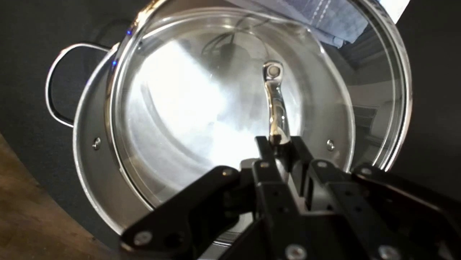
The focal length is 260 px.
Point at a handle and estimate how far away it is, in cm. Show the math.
Pixel: (272, 67)
Endpoints: (272, 60), (280, 144)
Span in pixels = sqrt((280 - 272)^2 + (144 - 60)^2) = 84 px
Actual span: about 5.8 cm
Distance = focal length * actual span / span in pixels = 260 * 5.8 / 84 = 18.0 cm
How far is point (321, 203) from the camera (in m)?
0.11
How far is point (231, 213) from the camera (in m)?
0.12
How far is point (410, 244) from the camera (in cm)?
7.4
